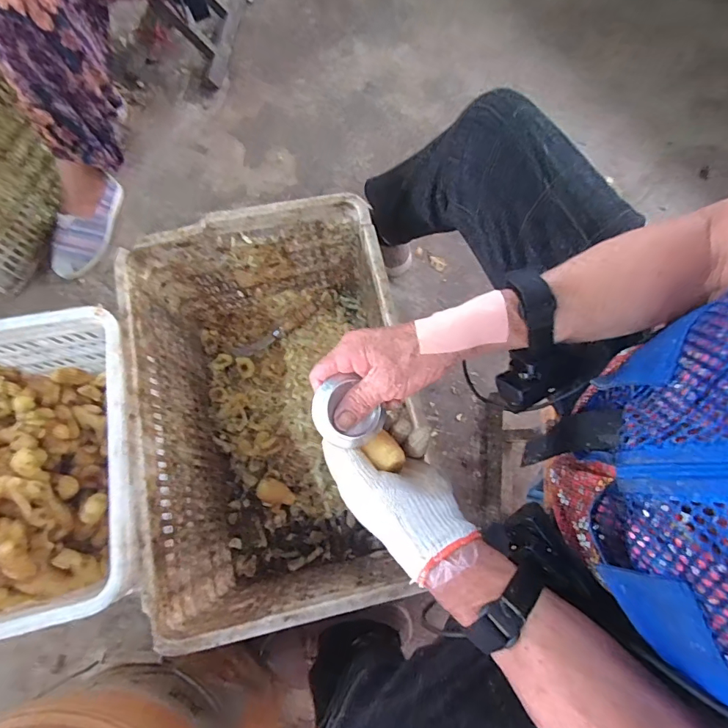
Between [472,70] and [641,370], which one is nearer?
[641,370]

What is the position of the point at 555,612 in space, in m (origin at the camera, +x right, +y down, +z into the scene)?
(0.133, 0.173, 0.303)

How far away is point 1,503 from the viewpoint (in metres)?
0.609

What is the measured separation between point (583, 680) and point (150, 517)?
45.3 cm

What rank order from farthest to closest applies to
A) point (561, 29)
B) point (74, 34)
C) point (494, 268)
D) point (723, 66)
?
point (561, 29) > point (723, 66) > point (74, 34) > point (494, 268)

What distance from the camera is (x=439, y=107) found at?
3.331ft

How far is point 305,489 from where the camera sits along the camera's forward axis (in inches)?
29.55

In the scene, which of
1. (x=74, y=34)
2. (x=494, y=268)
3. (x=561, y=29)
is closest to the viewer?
(x=494, y=268)

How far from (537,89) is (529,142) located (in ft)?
2.584

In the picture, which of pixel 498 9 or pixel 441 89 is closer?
pixel 441 89

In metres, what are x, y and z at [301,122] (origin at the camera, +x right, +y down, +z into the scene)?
(-0.146, -0.563, 1.013)

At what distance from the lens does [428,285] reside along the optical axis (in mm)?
881

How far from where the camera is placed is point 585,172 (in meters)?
0.427

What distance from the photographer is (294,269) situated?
29.63 inches

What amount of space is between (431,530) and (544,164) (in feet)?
1.178

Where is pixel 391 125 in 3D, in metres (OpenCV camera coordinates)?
(0.065, -0.565, 1.029)

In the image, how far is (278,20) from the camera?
3.739 ft

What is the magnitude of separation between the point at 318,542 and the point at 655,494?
0.582 m

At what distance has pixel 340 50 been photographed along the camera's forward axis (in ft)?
3.582

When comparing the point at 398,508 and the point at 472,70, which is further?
the point at 472,70

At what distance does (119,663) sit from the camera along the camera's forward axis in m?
0.528

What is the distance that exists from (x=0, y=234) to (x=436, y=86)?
0.982m

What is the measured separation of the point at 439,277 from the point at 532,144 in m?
0.460
